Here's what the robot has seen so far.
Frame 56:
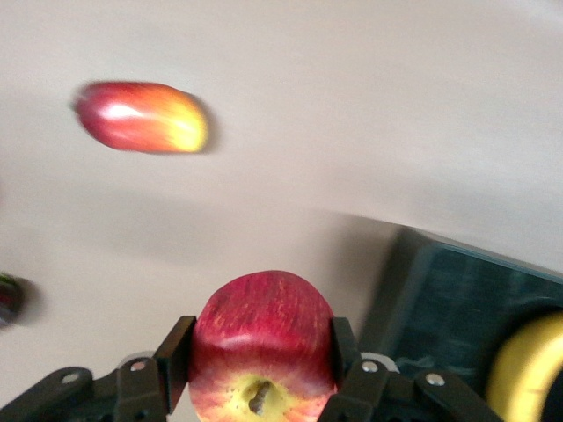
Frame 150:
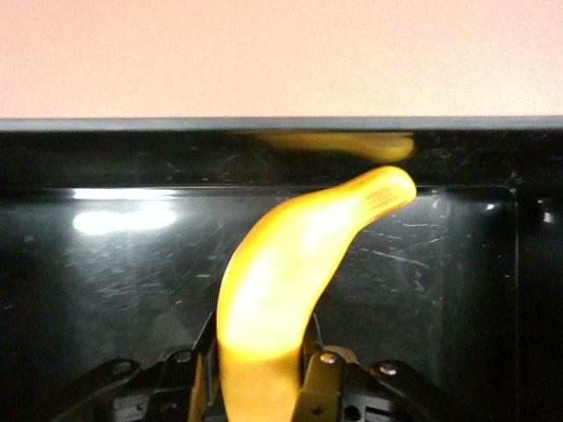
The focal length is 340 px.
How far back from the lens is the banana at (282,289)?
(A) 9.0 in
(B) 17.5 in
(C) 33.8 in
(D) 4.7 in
(D) 4.7 in
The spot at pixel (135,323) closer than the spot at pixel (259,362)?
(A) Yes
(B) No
(B) No
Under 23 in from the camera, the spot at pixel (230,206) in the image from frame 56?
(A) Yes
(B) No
(A) Yes
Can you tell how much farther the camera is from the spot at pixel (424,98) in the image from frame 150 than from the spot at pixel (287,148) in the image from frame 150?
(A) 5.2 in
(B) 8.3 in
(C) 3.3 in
(C) 3.3 in
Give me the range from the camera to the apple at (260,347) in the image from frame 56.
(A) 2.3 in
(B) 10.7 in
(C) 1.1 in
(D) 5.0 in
(D) 5.0 in
